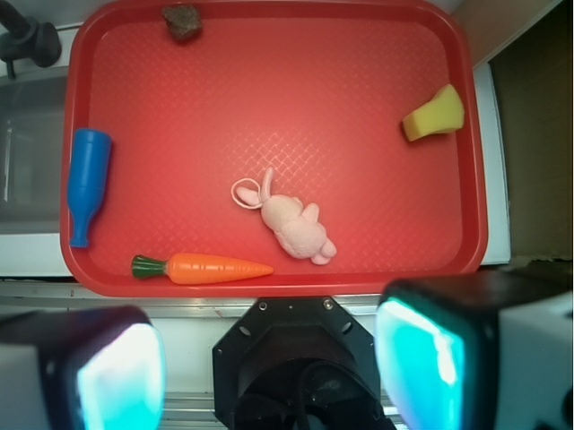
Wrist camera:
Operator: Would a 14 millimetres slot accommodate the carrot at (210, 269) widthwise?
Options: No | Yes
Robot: No
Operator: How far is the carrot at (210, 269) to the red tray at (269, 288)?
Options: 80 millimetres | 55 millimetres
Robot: 55 millimetres
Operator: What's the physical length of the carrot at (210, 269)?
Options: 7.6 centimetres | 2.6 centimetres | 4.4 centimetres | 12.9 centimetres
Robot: 12.9 centimetres
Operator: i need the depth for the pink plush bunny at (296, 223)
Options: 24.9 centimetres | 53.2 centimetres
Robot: 24.9 centimetres
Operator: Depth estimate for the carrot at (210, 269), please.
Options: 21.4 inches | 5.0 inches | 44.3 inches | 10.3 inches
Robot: 10.3 inches
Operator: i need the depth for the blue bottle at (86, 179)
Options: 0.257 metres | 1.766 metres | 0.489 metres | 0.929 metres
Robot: 0.257 metres
